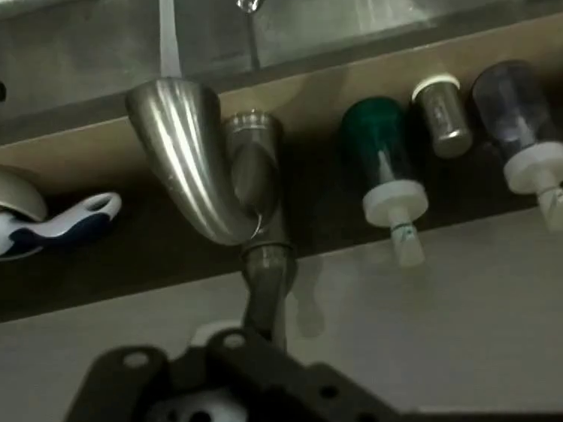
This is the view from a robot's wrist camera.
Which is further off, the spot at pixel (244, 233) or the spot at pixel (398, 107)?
The spot at pixel (398, 107).
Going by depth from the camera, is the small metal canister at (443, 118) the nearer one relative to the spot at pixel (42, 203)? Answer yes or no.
Yes.
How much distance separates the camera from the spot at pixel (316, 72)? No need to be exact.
50 cm.
